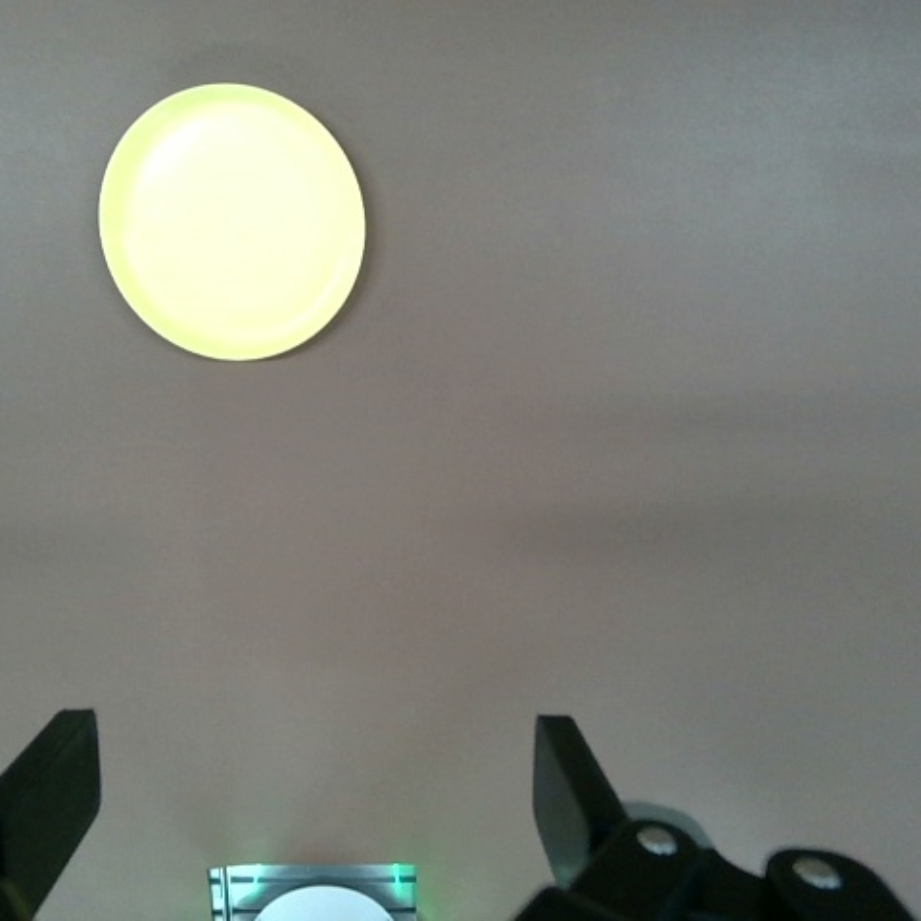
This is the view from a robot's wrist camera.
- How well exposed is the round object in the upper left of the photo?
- It is overexposed, with its centre washed out to a nearly uniform brightness.
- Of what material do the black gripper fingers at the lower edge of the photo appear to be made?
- They appear to be made of black plastic.
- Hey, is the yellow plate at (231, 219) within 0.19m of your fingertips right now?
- no
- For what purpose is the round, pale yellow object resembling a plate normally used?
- An object of this kind is normally used for serving or holding food.
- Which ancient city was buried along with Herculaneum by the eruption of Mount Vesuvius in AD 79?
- Pompeii
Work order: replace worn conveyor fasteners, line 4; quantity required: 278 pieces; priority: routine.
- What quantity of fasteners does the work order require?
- 278 pieces
